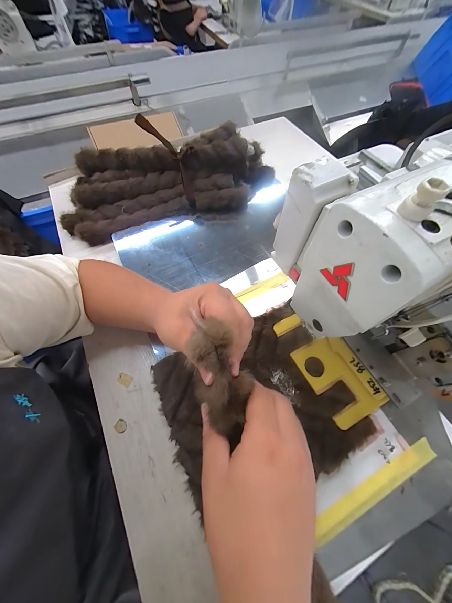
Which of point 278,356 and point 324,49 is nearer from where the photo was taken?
point 278,356

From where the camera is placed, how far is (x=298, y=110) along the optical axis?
1.04m

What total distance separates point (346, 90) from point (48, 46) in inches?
75.18

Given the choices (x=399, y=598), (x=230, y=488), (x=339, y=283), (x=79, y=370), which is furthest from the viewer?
(x=79, y=370)

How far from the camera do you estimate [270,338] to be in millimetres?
372

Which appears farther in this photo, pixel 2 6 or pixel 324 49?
pixel 2 6

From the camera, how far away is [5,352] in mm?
229

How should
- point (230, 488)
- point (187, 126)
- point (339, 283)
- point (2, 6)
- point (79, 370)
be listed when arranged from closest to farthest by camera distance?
1. point (230, 488)
2. point (339, 283)
3. point (79, 370)
4. point (187, 126)
5. point (2, 6)

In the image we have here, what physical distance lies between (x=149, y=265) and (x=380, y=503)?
52.7 centimetres

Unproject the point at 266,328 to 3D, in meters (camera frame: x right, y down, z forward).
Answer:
(0.072, 0.048, 0.380)

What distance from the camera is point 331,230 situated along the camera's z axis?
19.0cm

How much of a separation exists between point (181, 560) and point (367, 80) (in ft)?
6.00

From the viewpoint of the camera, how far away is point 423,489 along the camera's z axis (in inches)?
11.36

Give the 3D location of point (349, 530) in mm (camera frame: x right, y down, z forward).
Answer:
(155, 287, 270)

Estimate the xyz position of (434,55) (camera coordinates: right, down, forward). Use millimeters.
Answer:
(1019, -1197, 1051)

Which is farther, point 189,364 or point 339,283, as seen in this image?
point 189,364

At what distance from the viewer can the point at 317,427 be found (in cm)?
30.5

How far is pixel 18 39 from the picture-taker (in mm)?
1128

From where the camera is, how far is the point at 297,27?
4.080 ft

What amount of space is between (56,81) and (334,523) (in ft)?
6.37

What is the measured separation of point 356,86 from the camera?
1078mm

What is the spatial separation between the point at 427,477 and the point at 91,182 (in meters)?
0.81

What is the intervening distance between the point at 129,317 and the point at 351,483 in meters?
0.38
